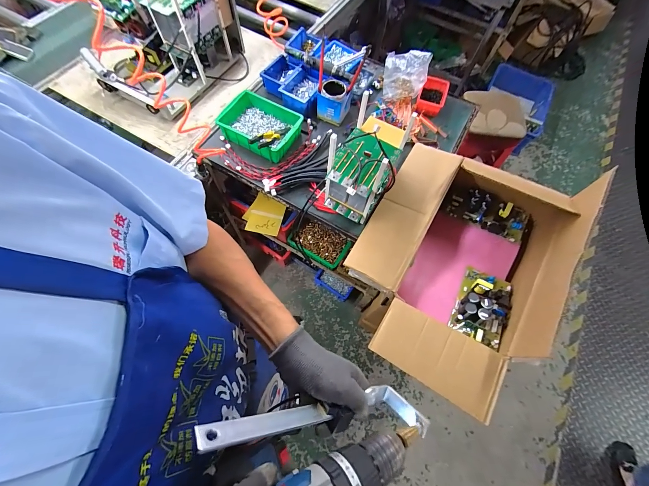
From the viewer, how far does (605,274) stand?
156.2 centimetres

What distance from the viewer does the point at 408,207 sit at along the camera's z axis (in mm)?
849

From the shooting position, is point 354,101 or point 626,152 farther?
point 626,152

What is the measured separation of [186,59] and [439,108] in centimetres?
90.6

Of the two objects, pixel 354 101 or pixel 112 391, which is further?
pixel 354 101

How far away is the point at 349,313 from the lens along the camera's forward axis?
57.76 inches

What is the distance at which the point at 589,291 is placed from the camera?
1533 mm

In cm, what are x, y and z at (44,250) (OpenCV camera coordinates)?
(-17.4, 0.5, 17.2)

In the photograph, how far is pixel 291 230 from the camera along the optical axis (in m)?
1.17

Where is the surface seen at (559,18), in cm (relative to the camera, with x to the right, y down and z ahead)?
(161.3, -154.4, 190.0)

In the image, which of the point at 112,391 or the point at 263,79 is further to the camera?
the point at 263,79

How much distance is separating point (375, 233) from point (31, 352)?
0.73 m

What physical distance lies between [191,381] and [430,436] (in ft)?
4.54

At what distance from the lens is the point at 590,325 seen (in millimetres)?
1463

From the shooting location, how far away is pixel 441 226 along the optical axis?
947 mm

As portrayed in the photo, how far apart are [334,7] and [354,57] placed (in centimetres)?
40.5

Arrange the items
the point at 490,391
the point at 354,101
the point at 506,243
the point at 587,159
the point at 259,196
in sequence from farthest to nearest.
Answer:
1. the point at 587,159
2. the point at 259,196
3. the point at 354,101
4. the point at 506,243
5. the point at 490,391

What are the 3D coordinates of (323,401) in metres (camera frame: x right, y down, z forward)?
(-0.001, 0.177, 0.309)

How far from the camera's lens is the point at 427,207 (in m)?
0.83

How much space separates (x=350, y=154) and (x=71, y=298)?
0.64 metres

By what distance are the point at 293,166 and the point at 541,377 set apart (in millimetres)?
1552

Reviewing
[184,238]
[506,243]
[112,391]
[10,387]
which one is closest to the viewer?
[10,387]

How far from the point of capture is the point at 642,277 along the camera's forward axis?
1.54m
